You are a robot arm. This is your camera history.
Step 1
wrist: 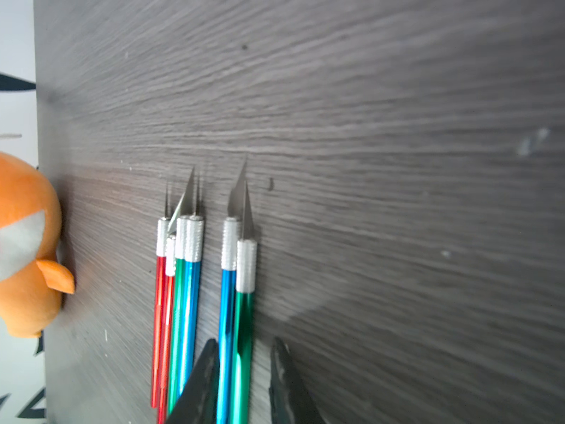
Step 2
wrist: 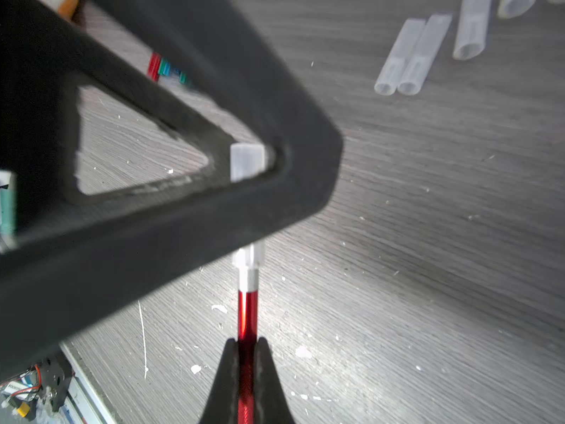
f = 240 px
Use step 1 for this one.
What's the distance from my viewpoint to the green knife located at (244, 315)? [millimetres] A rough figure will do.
97
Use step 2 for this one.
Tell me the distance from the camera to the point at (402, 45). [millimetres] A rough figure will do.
163
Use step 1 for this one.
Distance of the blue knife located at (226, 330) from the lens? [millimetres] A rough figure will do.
98
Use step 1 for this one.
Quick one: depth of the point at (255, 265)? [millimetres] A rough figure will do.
98
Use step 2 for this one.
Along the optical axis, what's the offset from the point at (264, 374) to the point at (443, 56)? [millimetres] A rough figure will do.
82
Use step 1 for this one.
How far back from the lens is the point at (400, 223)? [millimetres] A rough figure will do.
73
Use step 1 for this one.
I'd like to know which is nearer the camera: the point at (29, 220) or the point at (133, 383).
point at (133, 383)
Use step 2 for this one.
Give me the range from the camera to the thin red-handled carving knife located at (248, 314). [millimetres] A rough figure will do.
83
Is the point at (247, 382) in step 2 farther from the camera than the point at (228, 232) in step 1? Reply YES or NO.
NO.
